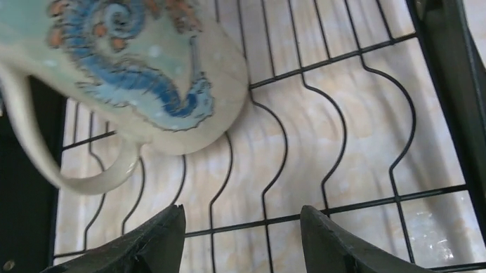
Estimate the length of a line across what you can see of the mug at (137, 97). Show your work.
Real size ≈ 12.6 cm
Endpoints: (3, 97), (246, 97)
Size in pixels = 246 - 3 = 243 px
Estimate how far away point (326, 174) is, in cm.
19.4
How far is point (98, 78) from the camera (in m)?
0.13
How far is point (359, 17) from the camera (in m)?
0.21
